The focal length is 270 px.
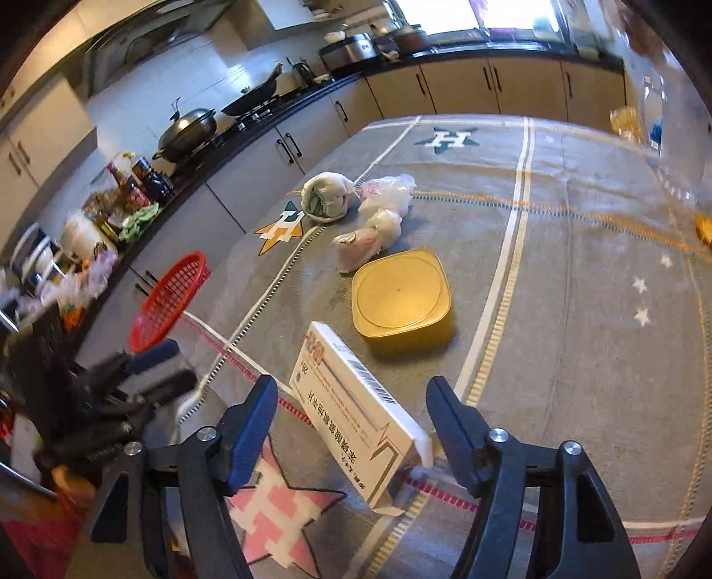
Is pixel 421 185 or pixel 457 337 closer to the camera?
pixel 457 337

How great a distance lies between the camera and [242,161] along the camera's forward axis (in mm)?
867

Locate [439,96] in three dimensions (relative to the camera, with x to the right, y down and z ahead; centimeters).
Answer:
(47.4, -112.2, 107.4)

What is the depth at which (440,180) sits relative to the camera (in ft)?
0.901

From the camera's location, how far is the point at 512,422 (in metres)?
0.122

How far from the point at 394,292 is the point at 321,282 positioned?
0.311 feet

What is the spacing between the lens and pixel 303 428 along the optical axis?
0.169m

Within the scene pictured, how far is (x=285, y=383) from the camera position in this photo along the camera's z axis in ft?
0.645

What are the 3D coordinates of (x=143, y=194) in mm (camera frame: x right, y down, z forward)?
(-793, -430, 748)

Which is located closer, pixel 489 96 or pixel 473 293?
pixel 473 293

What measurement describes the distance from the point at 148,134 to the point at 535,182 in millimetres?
1563

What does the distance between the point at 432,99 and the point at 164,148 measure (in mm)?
1346

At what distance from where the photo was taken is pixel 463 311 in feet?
0.573

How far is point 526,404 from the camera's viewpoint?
0.405 feet

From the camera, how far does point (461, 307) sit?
17.7cm

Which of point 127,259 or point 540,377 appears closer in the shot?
point 540,377

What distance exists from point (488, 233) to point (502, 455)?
0.634 ft

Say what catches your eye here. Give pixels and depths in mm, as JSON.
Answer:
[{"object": "yellow container", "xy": [402, 300], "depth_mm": 164}, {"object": "white box", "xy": [356, 423], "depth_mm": 119}]
